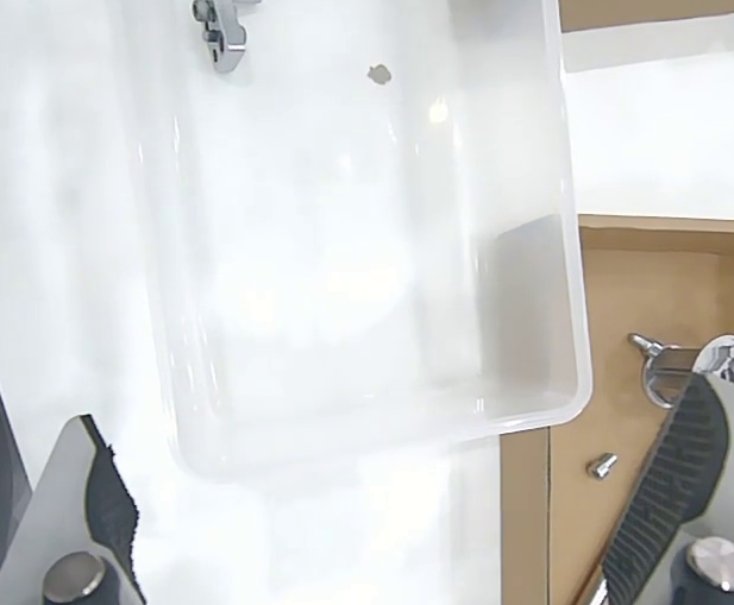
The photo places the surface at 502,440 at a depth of 35.8 cm.
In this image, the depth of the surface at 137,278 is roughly 32.3 cm.
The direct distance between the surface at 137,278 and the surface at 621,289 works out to 30.9 cm.
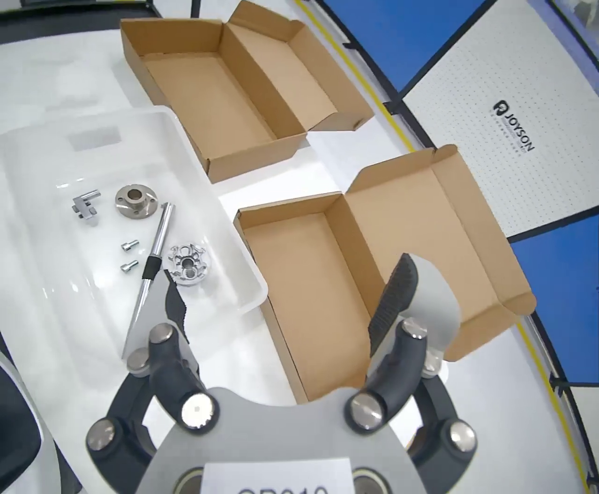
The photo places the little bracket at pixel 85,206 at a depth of 29.8 cm.
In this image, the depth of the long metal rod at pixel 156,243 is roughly 32.7 cm.
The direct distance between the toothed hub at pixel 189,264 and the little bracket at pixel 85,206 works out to 16.0 cm.
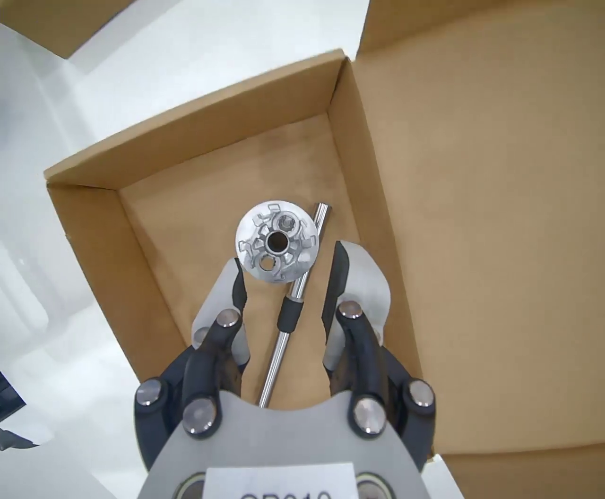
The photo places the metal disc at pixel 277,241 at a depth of 15.5 cm.
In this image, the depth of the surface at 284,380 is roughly 24.0 cm.
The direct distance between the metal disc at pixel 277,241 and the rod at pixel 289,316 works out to 8.8 cm.
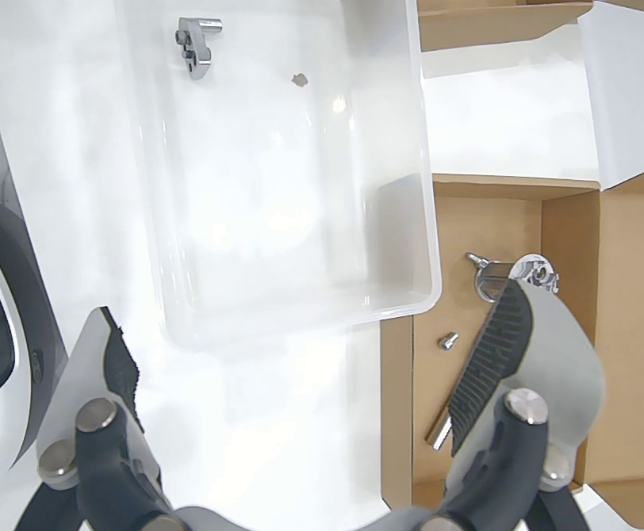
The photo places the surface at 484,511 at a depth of 6.2 cm.
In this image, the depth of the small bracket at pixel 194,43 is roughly 29.3 cm.
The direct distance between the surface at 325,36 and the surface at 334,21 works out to 1.5 cm.
